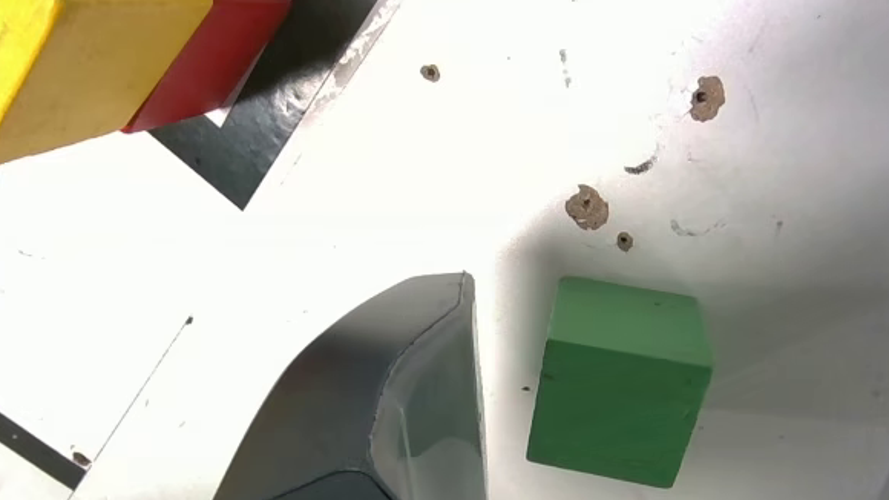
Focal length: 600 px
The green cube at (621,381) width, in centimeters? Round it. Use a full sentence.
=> The span of the green cube at (621,381) from edge to edge is 4 cm.
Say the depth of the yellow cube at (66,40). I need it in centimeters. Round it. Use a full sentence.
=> The yellow cube at (66,40) lies at roughly 10 cm from the camera.
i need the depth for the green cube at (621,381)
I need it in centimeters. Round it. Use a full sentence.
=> The green cube at (621,381) sits 15 cm from the camera.
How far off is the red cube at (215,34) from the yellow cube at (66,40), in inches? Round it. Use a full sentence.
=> distance from the yellow cube at (66,40) to the red cube at (215,34) is roughly 2 in
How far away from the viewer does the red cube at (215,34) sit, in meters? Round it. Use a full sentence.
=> From the viewpoint of this photo, the red cube at (215,34) is 0.13 m away.
